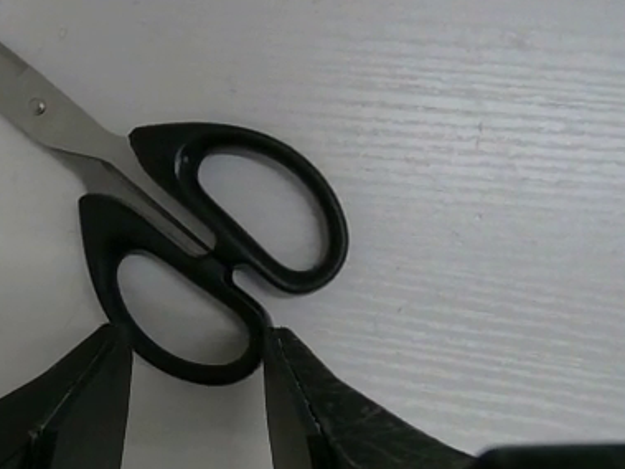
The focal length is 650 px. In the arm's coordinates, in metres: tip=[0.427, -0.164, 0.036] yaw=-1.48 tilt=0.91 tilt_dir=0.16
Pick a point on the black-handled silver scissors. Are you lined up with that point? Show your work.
Black-handled silver scissors: at (215, 230)
Where the gripper would land if lowered vertically: (202, 332)
Offset right in the image ~ 0.004 m
Offset up in the image ~ 0.026 m
Image right, in the arm's axes = (cos(yaw), sin(yaw)) = (cos(-1.48), sin(-1.48)) = (0.091, -0.996)
Image up, in the arm's axes = (-sin(yaw), cos(yaw)) = (0.996, 0.091)
Move = offset right * image right + offset up * image up = 0.004 * (0.091, -0.996) + 0.026 * (0.996, 0.091) = (0.026, -0.002) m
New position = tip + move = (0.427, -0.164) + (0.026, -0.002) = (0.453, -0.166) m
Length of the move = sqrt(0.026**2 + (-0.002)**2) = 0.026 m
Lined up (within 0.02 m)? 0.026 >= 0.02, so no
